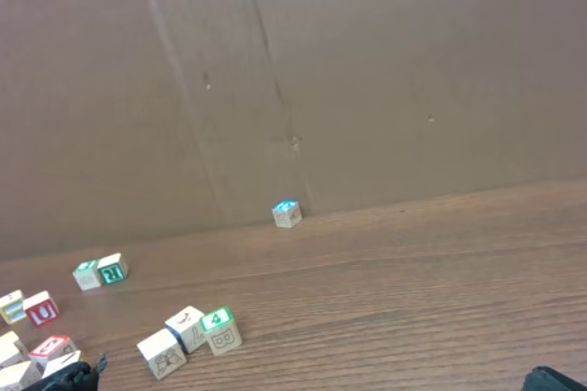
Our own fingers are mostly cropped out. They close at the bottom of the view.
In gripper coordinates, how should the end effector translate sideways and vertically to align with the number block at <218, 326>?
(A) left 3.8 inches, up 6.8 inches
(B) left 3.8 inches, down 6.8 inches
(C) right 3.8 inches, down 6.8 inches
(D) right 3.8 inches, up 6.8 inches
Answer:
(B)
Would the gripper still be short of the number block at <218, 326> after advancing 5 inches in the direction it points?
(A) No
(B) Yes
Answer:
(B)
